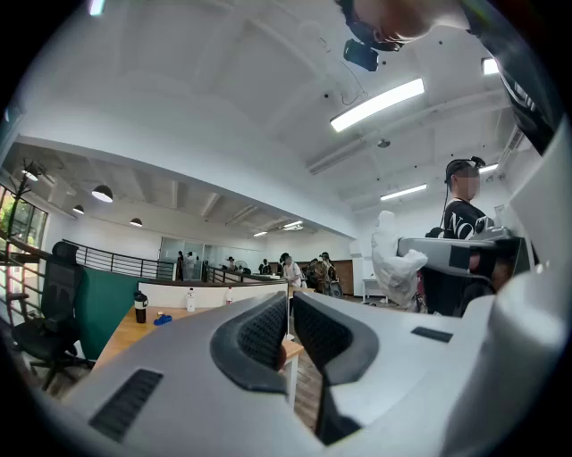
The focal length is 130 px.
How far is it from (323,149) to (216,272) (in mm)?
5110

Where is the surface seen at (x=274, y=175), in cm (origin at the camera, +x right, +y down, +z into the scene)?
(-21.1, -91.2, 223.6)

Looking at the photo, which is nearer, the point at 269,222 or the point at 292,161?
the point at 292,161

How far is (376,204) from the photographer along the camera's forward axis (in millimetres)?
4215

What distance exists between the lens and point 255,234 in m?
6.260

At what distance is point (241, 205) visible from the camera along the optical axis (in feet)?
16.939

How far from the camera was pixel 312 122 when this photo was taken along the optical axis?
2068 mm

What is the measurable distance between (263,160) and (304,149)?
108.7 cm

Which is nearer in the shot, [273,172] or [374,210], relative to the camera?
[273,172]

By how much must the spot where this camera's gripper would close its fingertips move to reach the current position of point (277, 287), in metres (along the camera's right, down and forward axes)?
(-0.139, 0.777, 1.658)

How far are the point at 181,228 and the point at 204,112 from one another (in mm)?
5203

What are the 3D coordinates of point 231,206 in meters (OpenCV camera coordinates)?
(-2.230, -0.867, 5.203)

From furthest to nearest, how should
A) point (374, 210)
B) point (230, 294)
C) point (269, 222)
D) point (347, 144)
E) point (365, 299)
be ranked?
point (269, 222) > point (374, 210) > point (365, 299) > point (347, 144) > point (230, 294)

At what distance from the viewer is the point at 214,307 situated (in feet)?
3.866

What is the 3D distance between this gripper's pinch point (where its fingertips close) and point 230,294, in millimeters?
1463

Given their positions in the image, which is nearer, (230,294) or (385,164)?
(230,294)

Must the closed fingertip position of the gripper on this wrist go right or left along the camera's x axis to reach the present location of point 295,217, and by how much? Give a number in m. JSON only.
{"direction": "right", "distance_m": 0.149}

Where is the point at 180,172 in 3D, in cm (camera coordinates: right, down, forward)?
(-118.7, -61.6, 120.6)

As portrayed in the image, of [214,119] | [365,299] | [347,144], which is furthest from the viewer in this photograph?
[365,299]

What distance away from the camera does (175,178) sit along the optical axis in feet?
4.118

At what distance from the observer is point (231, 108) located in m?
1.800

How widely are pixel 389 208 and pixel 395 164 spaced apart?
173.9 cm

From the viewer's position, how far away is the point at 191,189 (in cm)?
403.2

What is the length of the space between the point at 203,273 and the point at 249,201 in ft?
17.498

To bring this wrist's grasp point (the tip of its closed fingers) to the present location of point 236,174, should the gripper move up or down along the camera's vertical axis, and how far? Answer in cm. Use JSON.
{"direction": "up", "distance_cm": 79.1}

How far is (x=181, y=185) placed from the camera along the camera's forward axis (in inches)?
146.49

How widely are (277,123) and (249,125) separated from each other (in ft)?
1.654
